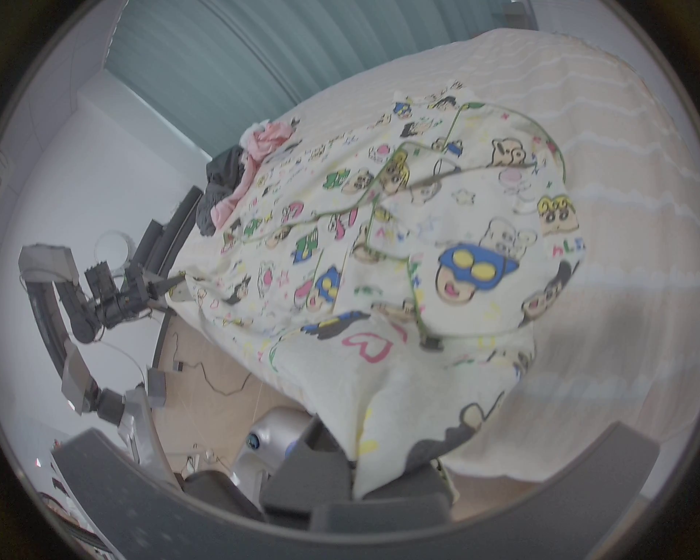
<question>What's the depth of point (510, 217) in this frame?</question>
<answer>It's roughly 12.9 centimetres from the lens.</answer>
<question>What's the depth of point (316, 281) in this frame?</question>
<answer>It's roughly 21.0 centimetres from the lens.</answer>
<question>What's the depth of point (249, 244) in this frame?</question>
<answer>It's roughly 31.5 centimetres from the lens.</answer>
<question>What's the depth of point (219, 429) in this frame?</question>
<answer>It's roughly 77.2 centimetres from the lens.</answer>
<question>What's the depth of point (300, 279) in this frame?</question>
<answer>It's roughly 22.6 centimetres from the lens.</answer>
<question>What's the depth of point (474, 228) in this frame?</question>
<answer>It's roughly 14.3 centimetres from the lens.</answer>
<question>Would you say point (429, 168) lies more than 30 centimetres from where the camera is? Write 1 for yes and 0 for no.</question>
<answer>0</answer>
